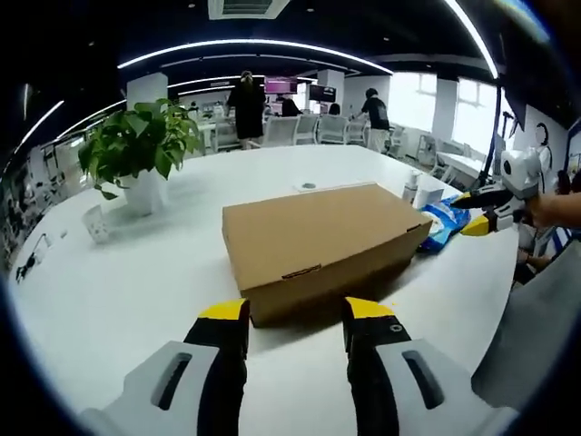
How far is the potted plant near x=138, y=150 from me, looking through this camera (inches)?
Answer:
The camera is separated from the potted plant near x=138, y=150 by 11.4in.
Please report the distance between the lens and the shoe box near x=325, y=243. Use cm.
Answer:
Measured from the camera, the shoe box near x=325, y=243 is 20.7cm away.
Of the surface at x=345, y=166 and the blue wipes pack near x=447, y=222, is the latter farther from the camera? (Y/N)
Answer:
N
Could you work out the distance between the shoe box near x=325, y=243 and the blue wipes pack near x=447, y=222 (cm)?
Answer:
The segment joining the shoe box near x=325, y=243 and the blue wipes pack near x=447, y=222 has a length of 36.3cm.
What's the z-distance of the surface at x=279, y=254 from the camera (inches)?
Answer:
Measured from the camera, the surface at x=279, y=254 is 7.6in away.
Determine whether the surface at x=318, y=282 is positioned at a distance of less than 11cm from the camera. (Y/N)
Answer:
N
